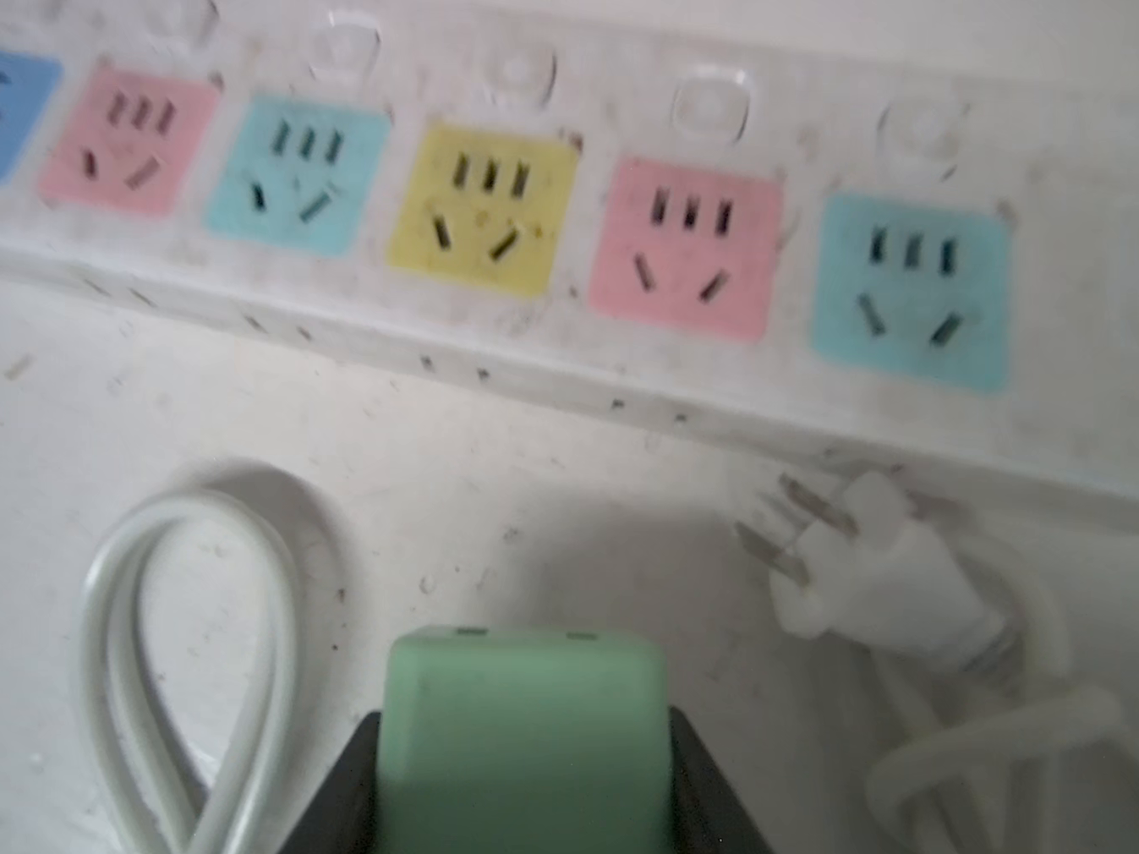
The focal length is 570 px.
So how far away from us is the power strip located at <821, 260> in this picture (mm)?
109 mm.
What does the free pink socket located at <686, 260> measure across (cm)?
3.4 cm.
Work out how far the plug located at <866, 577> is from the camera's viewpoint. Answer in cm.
9.9 cm.
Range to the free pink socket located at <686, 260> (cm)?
11.1 cm.
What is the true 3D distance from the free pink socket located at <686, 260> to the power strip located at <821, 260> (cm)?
2.5 cm.
